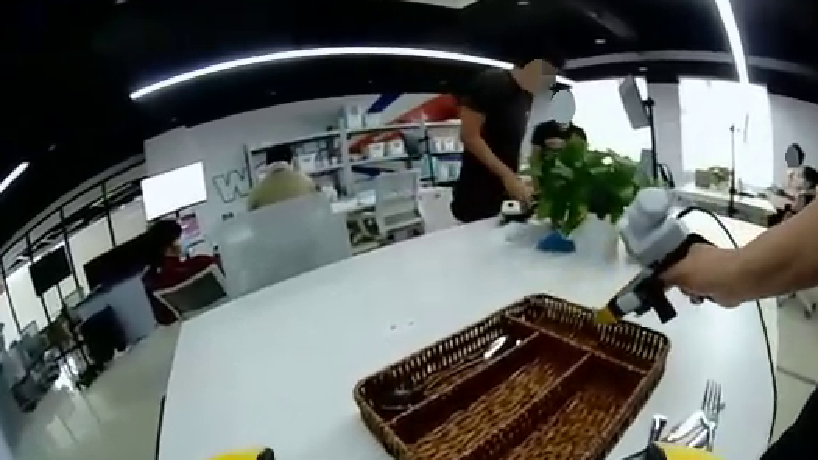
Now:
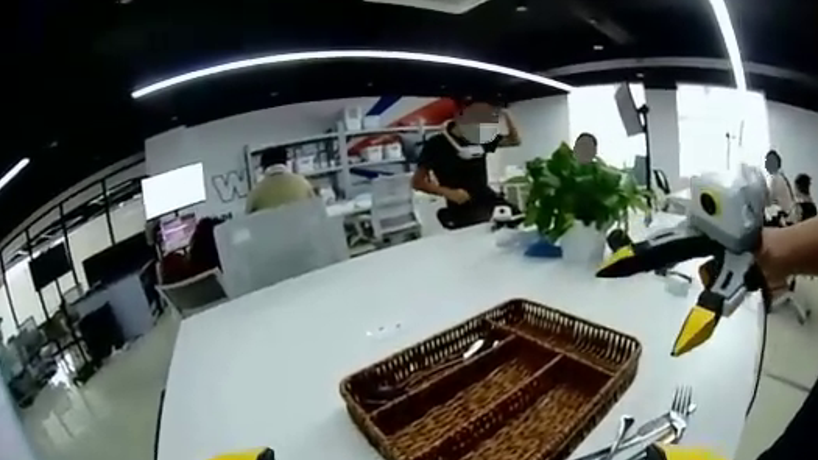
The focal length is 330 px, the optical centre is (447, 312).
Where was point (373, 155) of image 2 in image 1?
[374, 152]
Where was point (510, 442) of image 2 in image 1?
[541, 448]
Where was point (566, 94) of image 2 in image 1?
[568, 89]
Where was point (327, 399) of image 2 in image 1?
[341, 405]
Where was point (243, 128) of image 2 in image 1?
[243, 127]
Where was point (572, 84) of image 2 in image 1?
[575, 79]
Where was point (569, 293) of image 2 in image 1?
[587, 288]
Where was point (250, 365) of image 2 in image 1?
[254, 368]
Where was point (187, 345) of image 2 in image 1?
[189, 348]
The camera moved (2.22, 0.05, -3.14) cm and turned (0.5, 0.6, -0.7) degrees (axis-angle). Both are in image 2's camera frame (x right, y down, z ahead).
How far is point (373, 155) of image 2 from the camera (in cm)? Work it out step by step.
In image 1: (374, 152)
Lens distortion: too large to triangulate
Depth ~ 489.1 cm
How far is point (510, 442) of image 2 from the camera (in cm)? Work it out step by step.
In image 1: (541, 448)
Lens distortion: too large to triangulate
Depth ~ 35.0 cm
